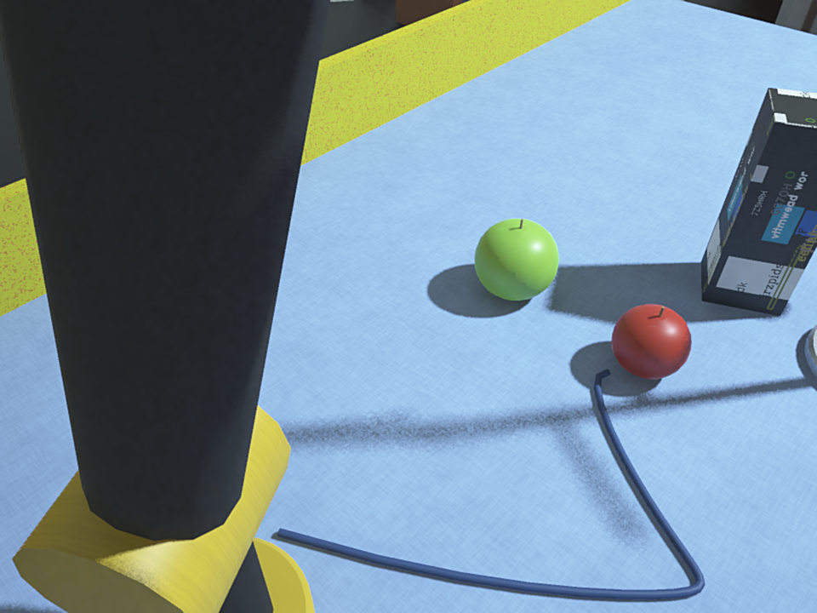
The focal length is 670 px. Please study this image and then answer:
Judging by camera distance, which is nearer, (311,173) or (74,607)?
(74,607)

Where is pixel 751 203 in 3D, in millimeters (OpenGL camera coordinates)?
(296, 89, -579)

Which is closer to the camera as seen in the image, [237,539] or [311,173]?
[237,539]

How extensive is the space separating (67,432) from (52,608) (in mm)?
146

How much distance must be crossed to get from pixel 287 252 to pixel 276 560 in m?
0.36

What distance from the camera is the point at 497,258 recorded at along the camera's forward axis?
616 millimetres

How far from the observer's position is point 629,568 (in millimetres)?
462

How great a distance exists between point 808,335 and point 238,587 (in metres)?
0.54

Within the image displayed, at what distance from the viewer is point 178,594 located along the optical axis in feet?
0.86

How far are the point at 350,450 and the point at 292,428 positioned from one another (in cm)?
5.3

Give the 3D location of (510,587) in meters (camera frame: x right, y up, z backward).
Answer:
(0.068, -0.187, -0.447)

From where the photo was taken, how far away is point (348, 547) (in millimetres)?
466

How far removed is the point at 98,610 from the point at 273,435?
0.341 ft

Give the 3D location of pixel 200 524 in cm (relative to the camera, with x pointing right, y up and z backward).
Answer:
(-8.3, -8.7, -26.8)

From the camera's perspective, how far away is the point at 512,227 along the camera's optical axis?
0.62m

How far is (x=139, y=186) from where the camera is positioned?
139mm

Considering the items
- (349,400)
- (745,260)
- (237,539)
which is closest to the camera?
(237,539)

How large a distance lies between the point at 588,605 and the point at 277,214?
0.38 metres

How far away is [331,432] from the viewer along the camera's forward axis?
54.4 centimetres

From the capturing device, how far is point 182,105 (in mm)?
127

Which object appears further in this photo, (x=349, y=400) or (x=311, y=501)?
(x=349, y=400)

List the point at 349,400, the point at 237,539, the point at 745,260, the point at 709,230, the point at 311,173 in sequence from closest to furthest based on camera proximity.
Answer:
1. the point at 237,539
2. the point at 349,400
3. the point at 745,260
4. the point at 709,230
5. the point at 311,173

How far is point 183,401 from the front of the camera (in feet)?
0.65
